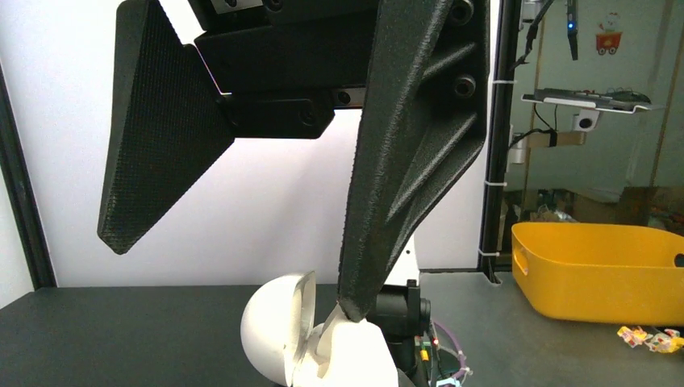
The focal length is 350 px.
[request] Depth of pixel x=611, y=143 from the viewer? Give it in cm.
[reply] 247.7 centimeters.
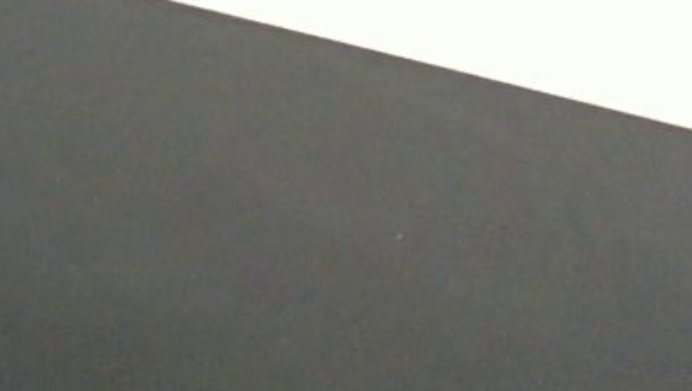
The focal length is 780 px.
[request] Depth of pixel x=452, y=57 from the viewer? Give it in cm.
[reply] 64.1 centimeters.
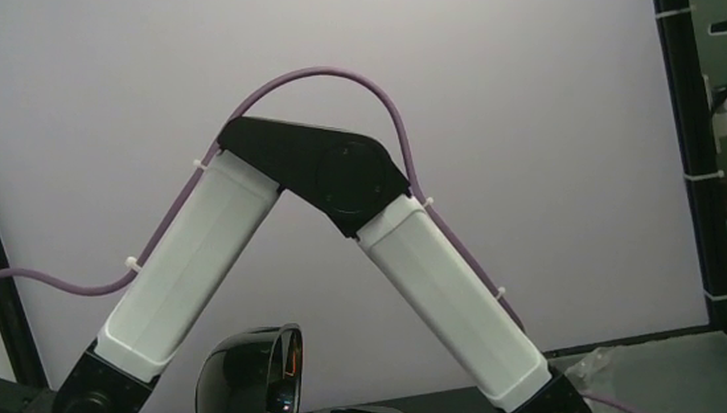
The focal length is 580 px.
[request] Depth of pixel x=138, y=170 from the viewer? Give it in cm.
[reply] 83.7 centimeters.
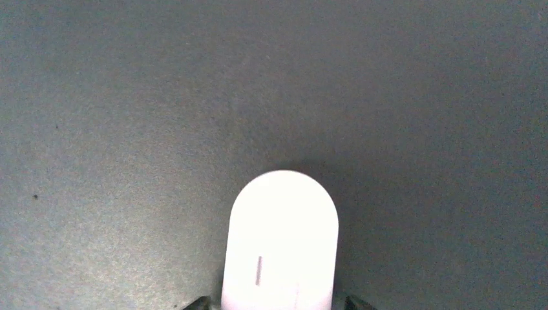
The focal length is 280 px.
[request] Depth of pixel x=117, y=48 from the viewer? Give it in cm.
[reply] 12.3 centimeters.
